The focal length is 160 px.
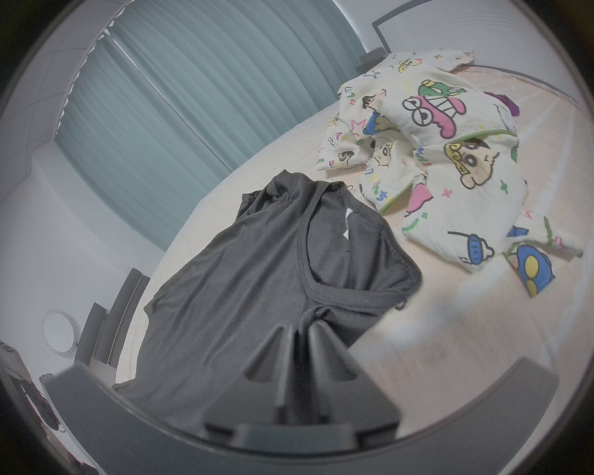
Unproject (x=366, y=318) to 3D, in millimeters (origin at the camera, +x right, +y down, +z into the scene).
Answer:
(48, 56, 98)

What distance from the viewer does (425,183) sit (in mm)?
100

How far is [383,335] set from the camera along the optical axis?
0.09 m

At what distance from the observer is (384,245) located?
0.12 meters

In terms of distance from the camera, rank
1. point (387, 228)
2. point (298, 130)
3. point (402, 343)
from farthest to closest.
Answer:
point (298, 130), point (387, 228), point (402, 343)

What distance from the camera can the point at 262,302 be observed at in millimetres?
156

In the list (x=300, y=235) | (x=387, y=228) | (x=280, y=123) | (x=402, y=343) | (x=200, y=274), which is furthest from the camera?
(x=280, y=123)

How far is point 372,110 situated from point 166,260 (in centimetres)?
95.8

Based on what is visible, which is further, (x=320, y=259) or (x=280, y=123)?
(x=280, y=123)

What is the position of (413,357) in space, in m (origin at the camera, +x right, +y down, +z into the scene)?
(0.073, 0.074, 0.071)

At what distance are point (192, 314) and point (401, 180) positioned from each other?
12.62 inches

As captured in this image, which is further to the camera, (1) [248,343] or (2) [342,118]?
(2) [342,118]

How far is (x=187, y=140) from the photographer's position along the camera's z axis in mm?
1159

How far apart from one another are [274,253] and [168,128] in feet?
5.79

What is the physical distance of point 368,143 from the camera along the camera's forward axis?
0.18m

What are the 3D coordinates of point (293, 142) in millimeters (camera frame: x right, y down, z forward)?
(-13, -394, 602)

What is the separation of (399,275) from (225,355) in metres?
0.18

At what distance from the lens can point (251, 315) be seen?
15.2cm

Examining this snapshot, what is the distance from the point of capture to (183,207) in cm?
162.3

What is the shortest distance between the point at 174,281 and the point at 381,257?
1.552ft

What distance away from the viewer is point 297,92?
1058 millimetres

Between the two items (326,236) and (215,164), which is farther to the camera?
(215,164)

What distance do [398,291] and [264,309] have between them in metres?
0.12
